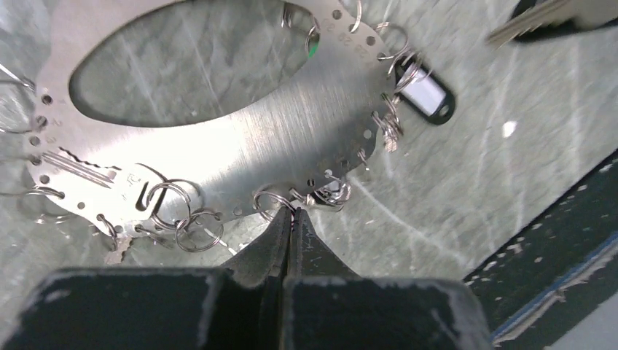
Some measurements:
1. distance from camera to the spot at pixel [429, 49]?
~168 mm
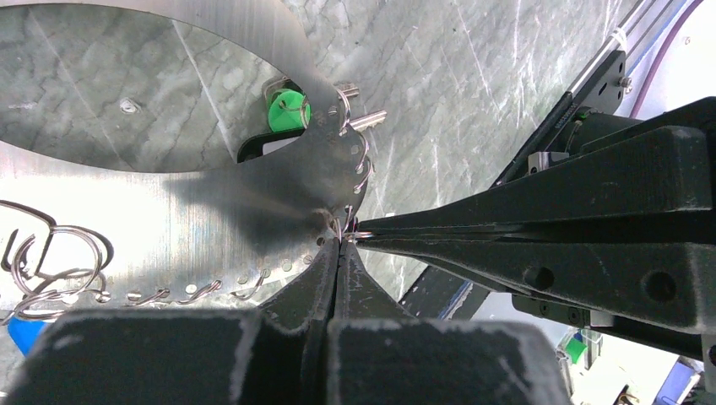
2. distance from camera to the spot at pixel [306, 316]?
~75 mm
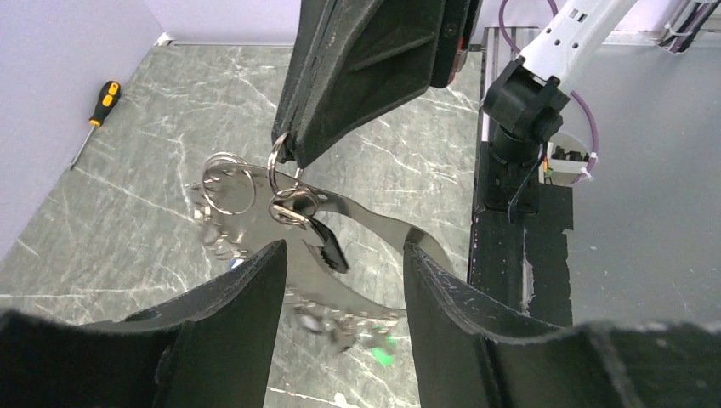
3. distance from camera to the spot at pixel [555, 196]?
~497 mm
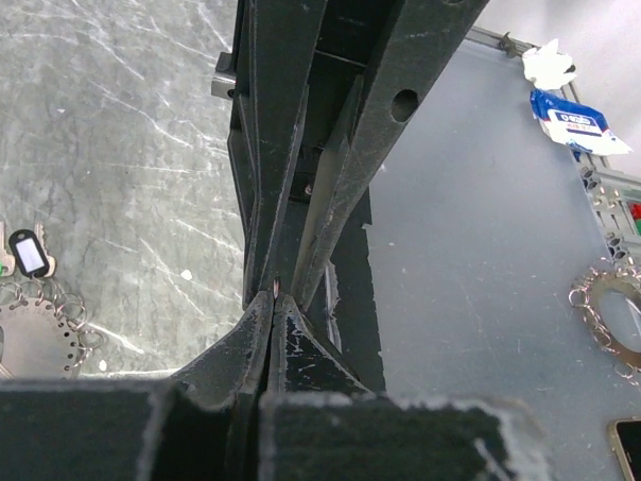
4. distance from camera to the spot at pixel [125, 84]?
~499 mm
